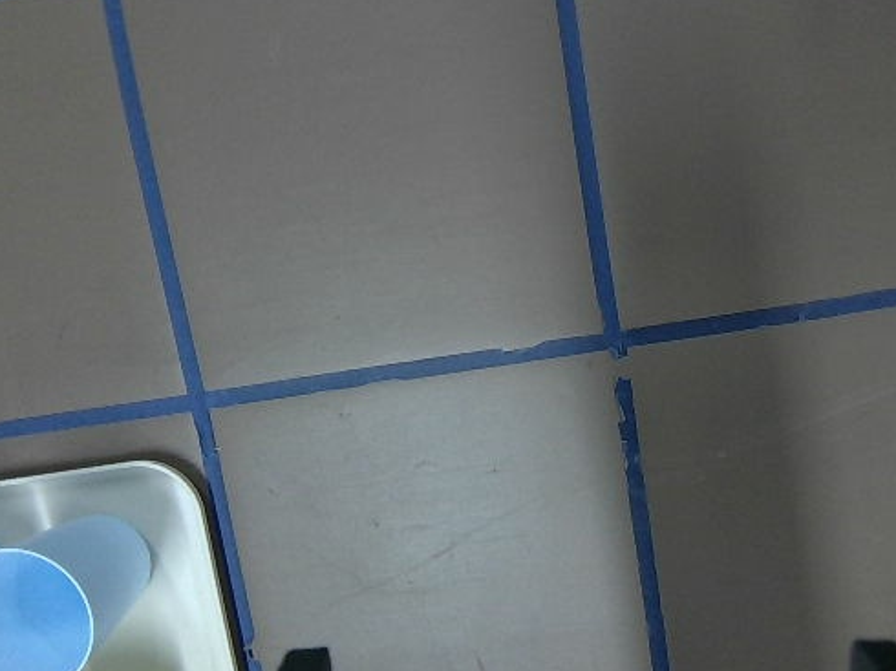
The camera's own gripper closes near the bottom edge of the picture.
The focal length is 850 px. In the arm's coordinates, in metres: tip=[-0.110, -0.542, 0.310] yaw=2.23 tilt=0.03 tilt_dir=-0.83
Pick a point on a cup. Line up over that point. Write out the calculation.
Cup: at (30, 611)
Spot straight below the gripper: (564, 394)
Gap right in the picture ~ -0.298 m
Gap up in the picture ~ -0.114 m
Picture right, in the arm's axes = (cos(yaw), sin(yaw)) = (cos(2.23), sin(2.23)) = (-0.612, 0.790)
Picture up, in the arm's axes = (-sin(yaw), cos(yaw)) = (-0.790, -0.612)
Move = gap right * picture right + gap up * picture up = -0.298 * (-0.612, 0.790) + (-0.114) * (-0.790, -0.612) = (0.272, -0.166) m
Target = tip + move = (-0.110, -0.542) + (0.272, -0.166) = (0.162, -0.708) m
Distance to move = sqrt(0.272**2 + (-0.166)**2) = 0.319 m
Lined up before moving (within 0.02 m)? 0.319 >= 0.02, so no
